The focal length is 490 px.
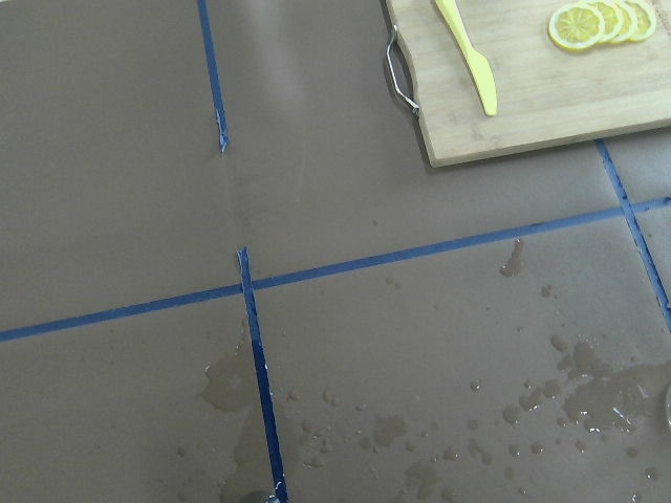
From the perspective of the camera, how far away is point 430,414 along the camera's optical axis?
1.481ft

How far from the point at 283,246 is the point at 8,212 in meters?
0.289

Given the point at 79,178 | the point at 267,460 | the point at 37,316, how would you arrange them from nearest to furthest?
the point at 267,460, the point at 37,316, the point at 79,178

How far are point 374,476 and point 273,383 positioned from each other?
124 mm

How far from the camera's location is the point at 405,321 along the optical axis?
0.475 metres

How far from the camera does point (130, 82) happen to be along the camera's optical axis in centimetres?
54.8

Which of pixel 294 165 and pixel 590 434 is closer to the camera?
pixel 590 434

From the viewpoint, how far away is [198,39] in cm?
56.4

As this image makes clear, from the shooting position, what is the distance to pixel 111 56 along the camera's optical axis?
21.94 inches

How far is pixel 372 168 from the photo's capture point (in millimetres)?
520

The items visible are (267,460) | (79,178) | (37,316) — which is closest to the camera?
(267,460)

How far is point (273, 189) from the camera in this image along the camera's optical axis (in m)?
0.513

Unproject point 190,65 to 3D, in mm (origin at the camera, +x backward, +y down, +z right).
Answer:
(-554, -215, -166)

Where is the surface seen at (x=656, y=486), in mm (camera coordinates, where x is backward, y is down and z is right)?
(-434, 209, 288)

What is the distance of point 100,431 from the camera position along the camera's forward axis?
17.58 inches

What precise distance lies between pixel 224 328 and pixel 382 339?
15.3 centimetres

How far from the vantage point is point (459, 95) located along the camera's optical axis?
1.722ft

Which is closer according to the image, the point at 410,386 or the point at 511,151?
the point at 410,386

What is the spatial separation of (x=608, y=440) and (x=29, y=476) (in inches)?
20.72

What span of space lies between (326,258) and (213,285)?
0.380 feet

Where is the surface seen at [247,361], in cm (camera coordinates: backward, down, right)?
(-46.4, 10.2, -8.4)

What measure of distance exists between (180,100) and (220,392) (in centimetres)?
32.0

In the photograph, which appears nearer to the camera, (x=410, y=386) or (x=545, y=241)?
(x=410, y=386)
